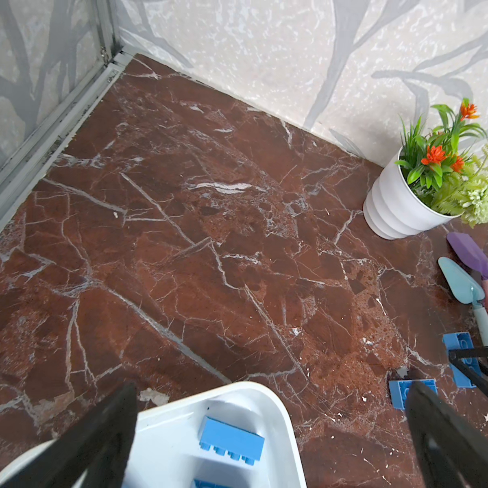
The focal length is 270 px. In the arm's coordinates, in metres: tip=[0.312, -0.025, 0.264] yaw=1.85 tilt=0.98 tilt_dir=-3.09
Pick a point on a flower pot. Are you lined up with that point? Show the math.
Flower pot: at (398, 216)
Where the gripper would land if it went straight down: (202, 398)
Gap right in the image ≈ 0.270 m
Gap up in the image ≈ 0.230 m
Image right, in the arm's axes = (cos(yaw), sin(yaw)) = (cos(1.85), sin(1.85)) = (-0.276, 0.961)
Image up, in the arm's axes = (-sin(yaw), cos(yaw)) = (-0.961, -0.276)
Move = gap right · image right + gap up · image up = 0.270 · (-0.276, 0.961) + 0.230 · (-0.961, -0.276) = (-0.296, 0.196) m
Target = tip + move = (0.312, -0.025) + (-0.296, 0.196) = (0.016, 0.171) m
Length of the move = √((-0.296)² + 0.196²) = 0.355 m
Lined up (within 0.02 m)? 0.355 ≥ 0.02, so no
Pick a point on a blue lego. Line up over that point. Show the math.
Blue lego: at (222, 436)
Where the gripper would land if it went straight down: (202, 398)
Gap right in the image ≈ 0.026 m
Gap up in the image ≈ -0.031 m
Image right, in the arm's axes = (cos(yaw), sin(yaw)) = (cos(1.85), sin(1.85)) = (-0.276, 0.961)
Image up, in the arm's axes = (-sin(yaw), cos(yaw)) = (-0.961, -0.276)
Move = gap right · image right + gap up · image up = 0.026 · (-0.276, 0.961) + (-0.031) · (-0.961, -0.276) = (0.023, 0.034) m
Target = tip + move = (0.312, -0.025) + (0.023, 0.034) = (0.335, 0.009) m
Length of the move = √(0.023² + 0.034²) = 0.041 m
Lined up already (within 0.02 m)? 0.041 ≥ 0.02, so no
